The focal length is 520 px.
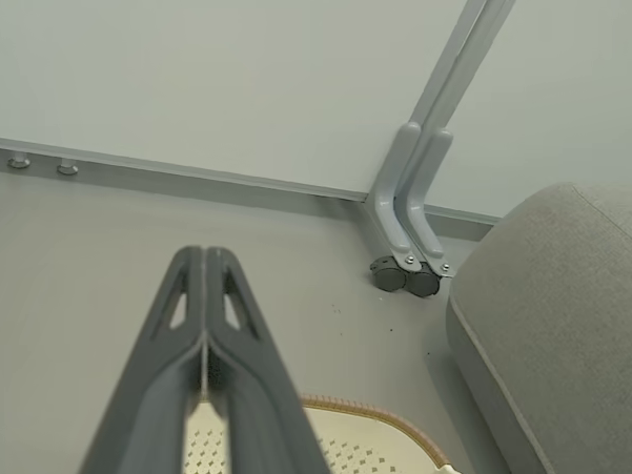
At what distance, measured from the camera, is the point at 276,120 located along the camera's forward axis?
900 millimetres

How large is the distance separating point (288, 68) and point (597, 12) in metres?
0.505

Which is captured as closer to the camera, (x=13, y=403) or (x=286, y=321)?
(x=13, y=403)

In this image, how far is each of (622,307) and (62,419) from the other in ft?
1.944

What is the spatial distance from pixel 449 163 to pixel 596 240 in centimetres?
45.8

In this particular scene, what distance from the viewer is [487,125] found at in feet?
3.360

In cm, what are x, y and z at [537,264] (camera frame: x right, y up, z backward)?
(25.0, -3.2, -66.9)

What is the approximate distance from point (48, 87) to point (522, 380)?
76.5cm

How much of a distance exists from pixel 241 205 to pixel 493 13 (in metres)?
0.521

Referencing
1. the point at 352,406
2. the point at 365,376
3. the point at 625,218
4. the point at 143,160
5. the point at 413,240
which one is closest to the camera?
the point at 352,406

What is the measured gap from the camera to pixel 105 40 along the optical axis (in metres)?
0.732

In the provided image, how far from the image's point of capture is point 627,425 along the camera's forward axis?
53.4 cm

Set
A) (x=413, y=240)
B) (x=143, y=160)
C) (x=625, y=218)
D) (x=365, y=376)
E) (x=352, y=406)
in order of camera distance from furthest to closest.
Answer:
(x=413, y=240)
(x=143, y=160)
(x=365, y=376)
(x=625, y=218)
(x=352, y=406)

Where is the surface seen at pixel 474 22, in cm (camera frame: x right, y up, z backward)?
(24.7, 34.2, -89.4)

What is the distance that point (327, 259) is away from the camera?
96.6 centimetres

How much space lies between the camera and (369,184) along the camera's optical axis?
104.1 cm

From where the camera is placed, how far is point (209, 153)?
2.971ft

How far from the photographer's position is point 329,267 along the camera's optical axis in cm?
94.8

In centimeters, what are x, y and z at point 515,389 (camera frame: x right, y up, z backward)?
(22.4, -17.5, -65.6)

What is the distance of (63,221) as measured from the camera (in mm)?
791

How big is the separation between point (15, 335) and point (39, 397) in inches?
3.89

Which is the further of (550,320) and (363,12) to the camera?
(363,12)

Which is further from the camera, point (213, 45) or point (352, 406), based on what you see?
point (213, 45)
